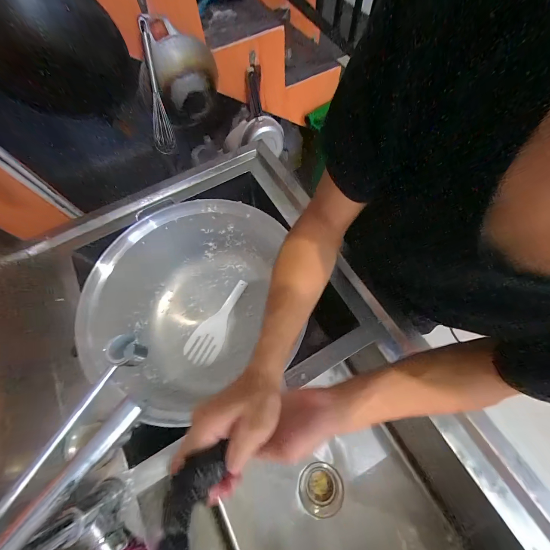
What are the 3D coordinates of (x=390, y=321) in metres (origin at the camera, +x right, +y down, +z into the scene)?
(0.230, 0.093, 0.480)

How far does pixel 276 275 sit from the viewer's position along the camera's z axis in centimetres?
33.0

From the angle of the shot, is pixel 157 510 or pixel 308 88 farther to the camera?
pixel 308 88

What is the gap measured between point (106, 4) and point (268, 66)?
0.515 m

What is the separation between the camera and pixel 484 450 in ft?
1.337

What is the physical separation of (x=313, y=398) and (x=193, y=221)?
50.6cm

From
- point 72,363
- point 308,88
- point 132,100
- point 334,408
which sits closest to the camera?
point 334,408

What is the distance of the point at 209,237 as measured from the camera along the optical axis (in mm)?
694

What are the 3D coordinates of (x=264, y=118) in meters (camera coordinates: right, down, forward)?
(-0.043, -0.662, 1.023)

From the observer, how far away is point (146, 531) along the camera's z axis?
39.5 cm

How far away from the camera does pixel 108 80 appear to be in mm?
713

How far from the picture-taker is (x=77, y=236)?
1.989 ft

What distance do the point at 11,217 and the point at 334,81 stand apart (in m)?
1.470

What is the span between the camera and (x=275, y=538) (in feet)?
1.968

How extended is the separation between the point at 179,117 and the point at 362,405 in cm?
118.0

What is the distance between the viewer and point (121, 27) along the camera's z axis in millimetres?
780

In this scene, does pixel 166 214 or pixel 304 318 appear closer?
pixel 304 318

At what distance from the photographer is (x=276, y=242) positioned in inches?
24.74

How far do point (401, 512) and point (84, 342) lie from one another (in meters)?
0.854

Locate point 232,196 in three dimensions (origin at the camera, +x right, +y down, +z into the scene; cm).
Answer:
(-11.4, -21.0, 64.6)

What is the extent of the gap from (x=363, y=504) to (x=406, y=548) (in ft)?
0.383

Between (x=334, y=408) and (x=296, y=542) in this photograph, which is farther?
(x=296, y=542)

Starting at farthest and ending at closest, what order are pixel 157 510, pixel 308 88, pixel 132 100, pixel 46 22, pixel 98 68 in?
1. pixel 308 88
2. pixel 132 100
3. pixel 98 68
4. pixel 46 22
5. pixel 157 510
